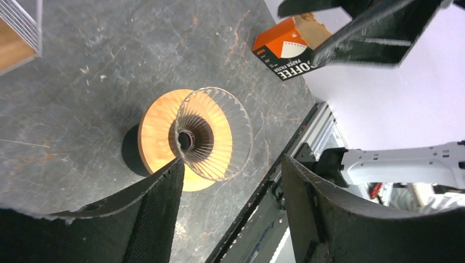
<question>In the left-right direction, how far is the filter at (214,135) from the fingers in centimeters?</question>
<answer>left by 2.6</answer>
